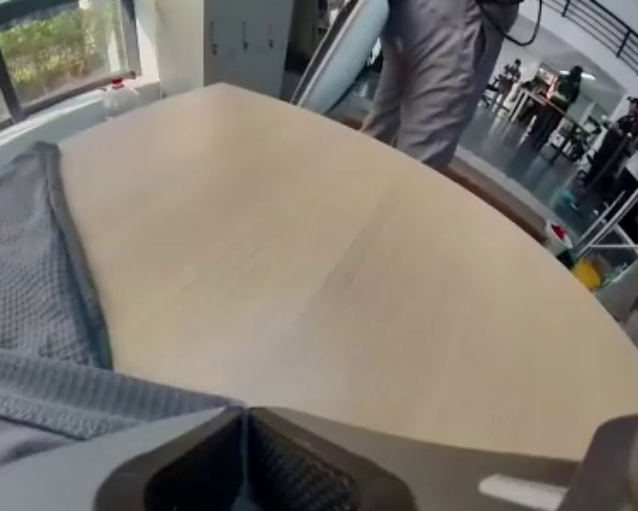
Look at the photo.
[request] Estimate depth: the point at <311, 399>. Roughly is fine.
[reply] 13 cm
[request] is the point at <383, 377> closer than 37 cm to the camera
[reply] yep
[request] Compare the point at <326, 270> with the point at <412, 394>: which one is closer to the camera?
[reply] the point at <412, 394>
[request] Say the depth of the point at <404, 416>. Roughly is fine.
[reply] 14 cm
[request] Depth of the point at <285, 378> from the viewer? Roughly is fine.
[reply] 13 cm
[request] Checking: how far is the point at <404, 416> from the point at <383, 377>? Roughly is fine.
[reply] 3 cm
